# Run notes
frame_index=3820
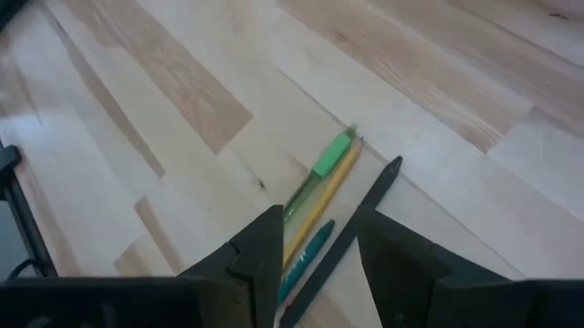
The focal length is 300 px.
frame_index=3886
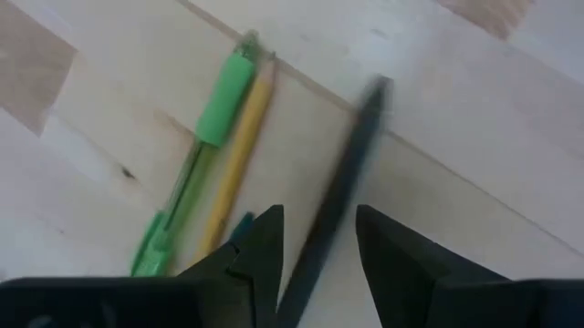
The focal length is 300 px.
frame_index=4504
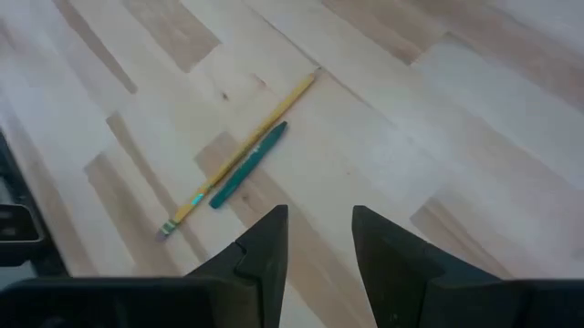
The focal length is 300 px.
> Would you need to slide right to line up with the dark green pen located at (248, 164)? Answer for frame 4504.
No
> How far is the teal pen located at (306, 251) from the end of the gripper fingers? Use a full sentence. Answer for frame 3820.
The distance separating the teal pen located at (306, 251) from the fingertips is 10.3 cm.
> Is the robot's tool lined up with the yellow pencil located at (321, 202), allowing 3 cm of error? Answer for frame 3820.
No
